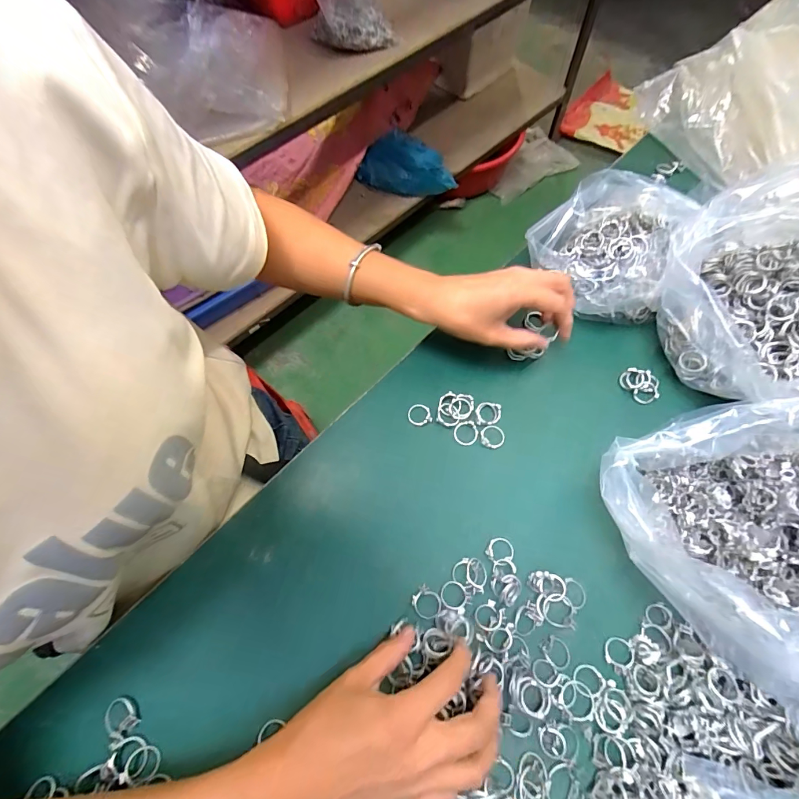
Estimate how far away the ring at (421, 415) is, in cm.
37.3
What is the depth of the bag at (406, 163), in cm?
115.3
